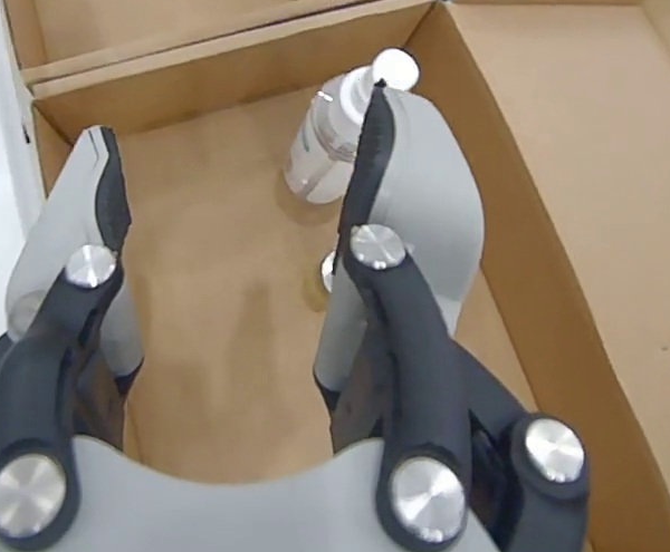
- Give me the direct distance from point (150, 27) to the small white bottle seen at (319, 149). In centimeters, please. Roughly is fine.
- Around 16 cm.
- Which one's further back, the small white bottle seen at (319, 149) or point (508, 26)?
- Point (508, 26).
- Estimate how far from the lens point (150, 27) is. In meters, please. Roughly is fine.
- Around 0.29 m.
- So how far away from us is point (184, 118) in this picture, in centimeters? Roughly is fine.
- Around 29 cm.
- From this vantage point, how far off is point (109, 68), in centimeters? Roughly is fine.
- Around 23 cm.
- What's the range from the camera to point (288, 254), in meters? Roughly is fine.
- Around 0.30 m.
